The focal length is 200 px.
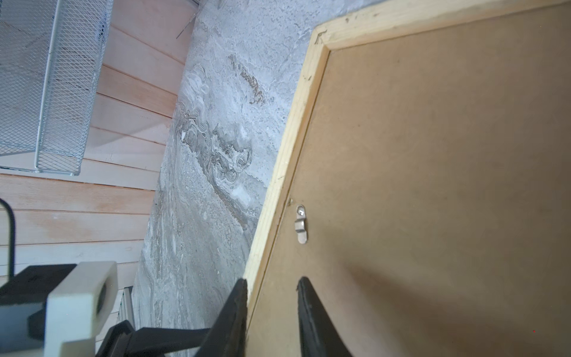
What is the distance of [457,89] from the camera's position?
8.3cm

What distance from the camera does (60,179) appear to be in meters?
0.420

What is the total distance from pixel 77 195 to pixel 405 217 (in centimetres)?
60.7

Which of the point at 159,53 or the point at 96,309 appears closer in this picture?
the point at 96,309

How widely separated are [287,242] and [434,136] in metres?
0.100

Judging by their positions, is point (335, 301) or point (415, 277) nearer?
point (415, 277)

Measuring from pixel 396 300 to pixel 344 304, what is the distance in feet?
0.086

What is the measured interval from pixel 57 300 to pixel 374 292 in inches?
6.19

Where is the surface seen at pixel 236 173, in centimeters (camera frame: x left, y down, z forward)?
(3.9, -0.1, 21.9)

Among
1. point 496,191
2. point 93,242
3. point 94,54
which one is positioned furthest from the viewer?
point 93,242

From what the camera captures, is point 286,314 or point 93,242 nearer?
point 286,314

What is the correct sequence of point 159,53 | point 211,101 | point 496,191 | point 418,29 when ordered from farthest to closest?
point 159,53
point 211,101
point 418,29
point 496,191

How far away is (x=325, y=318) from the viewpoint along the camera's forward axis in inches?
2.66

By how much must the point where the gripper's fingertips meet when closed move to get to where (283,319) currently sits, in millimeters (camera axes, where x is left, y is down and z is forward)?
(-9, 39, 38)

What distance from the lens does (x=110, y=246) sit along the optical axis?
0.512m

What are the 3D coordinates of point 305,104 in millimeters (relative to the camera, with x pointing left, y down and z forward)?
(-23, -45, 137)

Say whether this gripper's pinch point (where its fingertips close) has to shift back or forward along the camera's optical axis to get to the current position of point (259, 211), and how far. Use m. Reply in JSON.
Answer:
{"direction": "forward", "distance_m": 0.089}

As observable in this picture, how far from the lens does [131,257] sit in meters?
0.549

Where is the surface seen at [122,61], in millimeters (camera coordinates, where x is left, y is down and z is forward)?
(316, -227, 422)

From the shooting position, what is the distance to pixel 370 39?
11.3 centimetres

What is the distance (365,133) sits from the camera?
0.359 ft

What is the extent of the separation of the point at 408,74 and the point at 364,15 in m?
0.043

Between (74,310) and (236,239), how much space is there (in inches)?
4.67

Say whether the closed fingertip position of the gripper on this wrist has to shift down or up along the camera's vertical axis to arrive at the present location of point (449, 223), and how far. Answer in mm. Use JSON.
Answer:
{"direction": "up", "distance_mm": 32}

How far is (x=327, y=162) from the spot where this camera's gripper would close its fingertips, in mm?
75

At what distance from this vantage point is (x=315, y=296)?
7.8cm

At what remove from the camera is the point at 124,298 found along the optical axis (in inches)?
21.08
